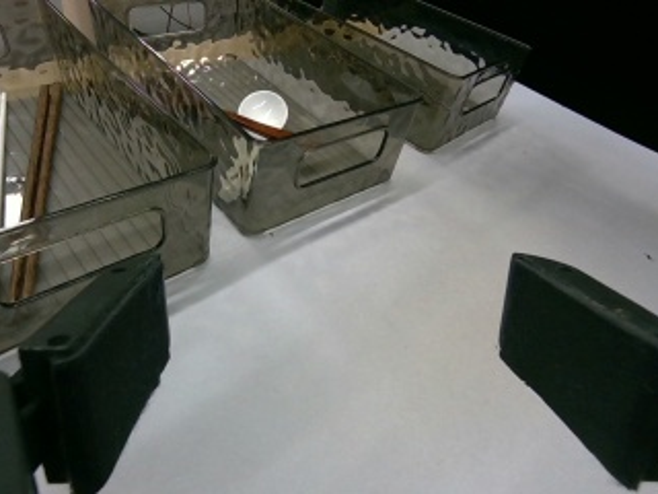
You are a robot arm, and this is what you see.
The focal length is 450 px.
(1) How far would I have to move to get from the point at (46, 93) to the point at (241, 79) in a straight line, in centimeters?
Solution: Roughly 18.4cm
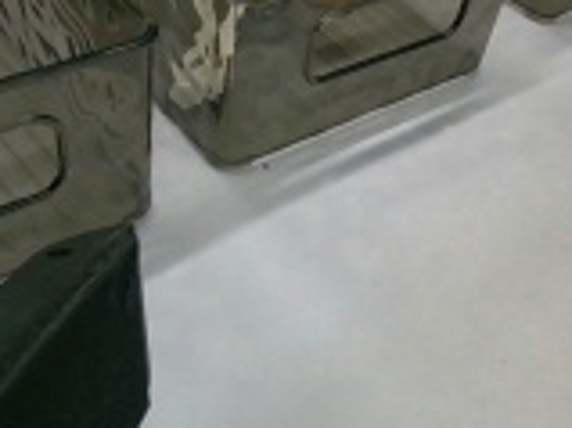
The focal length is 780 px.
(2) How far would I have to move to get from the point at (257, 332) to the point at (62, 120) in a straight line, in centimeters?
Solution: Roughly 8.8cm
